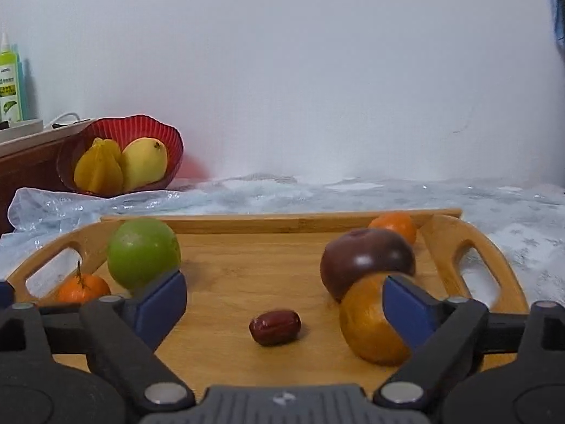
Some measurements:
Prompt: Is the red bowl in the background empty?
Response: No, there is yellow fruit in it.

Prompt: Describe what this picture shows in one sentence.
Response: A gripper with two dark fingers with blue pads faces a wooden tray holding several fruits, including a green one and a small dark red one, with a red bowl of yellow fruit behind it against a pale wall.

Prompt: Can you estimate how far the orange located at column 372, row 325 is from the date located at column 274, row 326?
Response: Around 6.2 centimetres.

